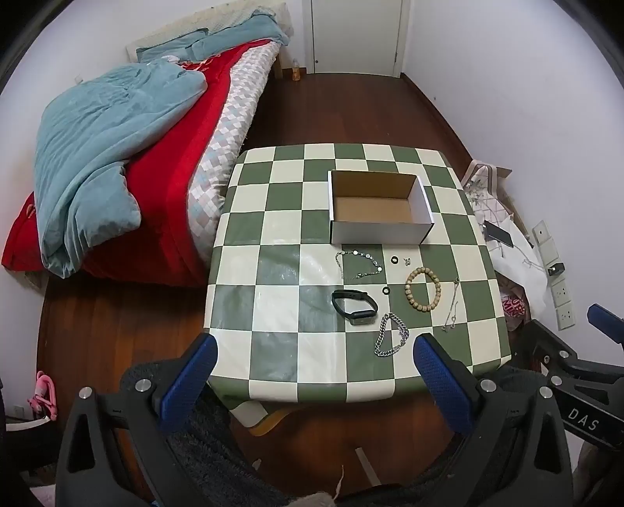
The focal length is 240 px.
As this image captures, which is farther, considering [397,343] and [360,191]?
[360,191]

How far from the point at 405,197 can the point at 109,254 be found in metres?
0.839

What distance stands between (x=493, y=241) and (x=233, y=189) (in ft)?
2.822

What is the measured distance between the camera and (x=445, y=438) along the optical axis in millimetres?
582

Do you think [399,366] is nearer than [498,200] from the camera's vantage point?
Yes

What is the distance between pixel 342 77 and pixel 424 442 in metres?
2.588

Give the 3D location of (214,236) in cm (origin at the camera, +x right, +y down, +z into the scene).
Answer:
(-22.6, -6.3, 50.8)

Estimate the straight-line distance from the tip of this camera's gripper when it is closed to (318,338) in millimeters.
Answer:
237

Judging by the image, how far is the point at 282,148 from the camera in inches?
21.68

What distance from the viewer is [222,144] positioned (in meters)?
0.568

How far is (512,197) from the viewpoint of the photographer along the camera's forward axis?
30.13 inches

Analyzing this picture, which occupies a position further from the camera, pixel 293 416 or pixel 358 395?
pixel 293 416

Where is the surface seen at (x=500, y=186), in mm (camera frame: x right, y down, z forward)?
(820, -345, 773)

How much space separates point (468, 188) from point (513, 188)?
29.2 centimetres

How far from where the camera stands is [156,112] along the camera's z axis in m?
0.516

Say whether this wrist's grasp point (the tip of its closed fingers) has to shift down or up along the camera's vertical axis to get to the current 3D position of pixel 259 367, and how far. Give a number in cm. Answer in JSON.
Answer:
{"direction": "down", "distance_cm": 12.2}

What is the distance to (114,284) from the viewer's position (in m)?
0.869

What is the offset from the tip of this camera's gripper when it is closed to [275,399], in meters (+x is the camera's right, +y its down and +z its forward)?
(-0.058, 0.169, 0.188)

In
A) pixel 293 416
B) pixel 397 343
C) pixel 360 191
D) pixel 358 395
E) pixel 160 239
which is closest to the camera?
pixel 358 395

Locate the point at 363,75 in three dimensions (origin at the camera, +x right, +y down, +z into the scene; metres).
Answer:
(0.478, -1.822, 1.735)

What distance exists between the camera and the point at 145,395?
0.056 metres

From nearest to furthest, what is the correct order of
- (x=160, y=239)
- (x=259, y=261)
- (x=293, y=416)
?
(x=259, y=261)
(x=160, y=239)
(x=293, y=416)

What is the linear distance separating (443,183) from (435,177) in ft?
0.081

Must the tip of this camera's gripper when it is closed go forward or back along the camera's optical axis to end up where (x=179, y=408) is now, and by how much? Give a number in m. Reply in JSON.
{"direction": "back", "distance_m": 0.066}

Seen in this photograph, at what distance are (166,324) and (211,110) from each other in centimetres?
80.2

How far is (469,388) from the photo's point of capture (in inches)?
2.48

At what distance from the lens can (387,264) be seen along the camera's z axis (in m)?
0.405
